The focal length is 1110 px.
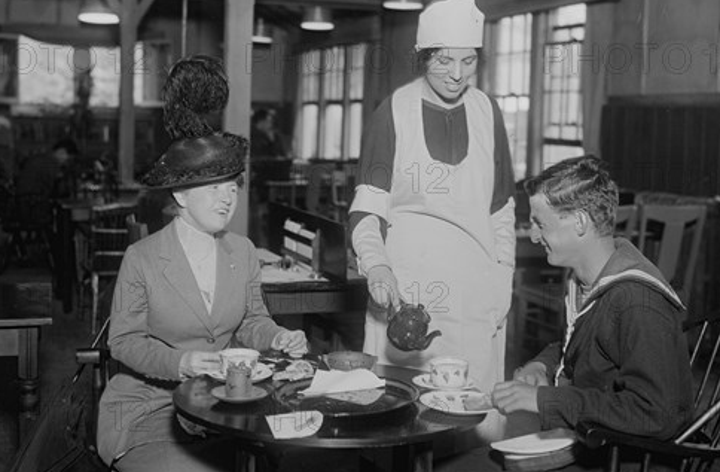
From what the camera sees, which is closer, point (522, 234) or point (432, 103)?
point (432, 103)

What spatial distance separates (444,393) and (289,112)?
15.7m

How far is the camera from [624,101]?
357 inches

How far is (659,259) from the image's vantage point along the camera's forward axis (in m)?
6.48

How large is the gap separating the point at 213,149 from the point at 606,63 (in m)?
6.86

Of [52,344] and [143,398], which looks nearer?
[143,398]

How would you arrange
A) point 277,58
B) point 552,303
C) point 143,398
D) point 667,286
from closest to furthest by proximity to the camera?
1. point 667,286
2. point 143,398
3. point 552,303
4. point 277,58

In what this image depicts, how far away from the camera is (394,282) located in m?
3.15

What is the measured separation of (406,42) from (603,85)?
5.05 meters

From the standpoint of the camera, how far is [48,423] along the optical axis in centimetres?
331

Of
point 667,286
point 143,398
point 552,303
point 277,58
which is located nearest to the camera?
point 667,286

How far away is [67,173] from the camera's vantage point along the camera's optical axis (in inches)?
412

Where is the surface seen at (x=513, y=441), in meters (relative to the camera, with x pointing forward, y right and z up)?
(2.61, 0.36, -0.48)

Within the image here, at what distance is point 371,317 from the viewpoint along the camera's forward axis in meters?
3.45

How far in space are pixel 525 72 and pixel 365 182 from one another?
7.93m

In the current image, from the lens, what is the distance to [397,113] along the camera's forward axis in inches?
133

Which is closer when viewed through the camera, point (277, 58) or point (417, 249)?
point (417, 249)

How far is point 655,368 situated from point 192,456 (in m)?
1.21

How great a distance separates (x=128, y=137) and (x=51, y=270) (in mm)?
2807

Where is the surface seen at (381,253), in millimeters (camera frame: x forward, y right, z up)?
(3238, 63, -52)

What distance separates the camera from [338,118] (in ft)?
53.4

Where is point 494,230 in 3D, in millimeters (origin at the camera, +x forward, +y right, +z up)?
(3480, 422, 19)

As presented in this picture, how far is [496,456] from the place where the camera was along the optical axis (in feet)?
9.03
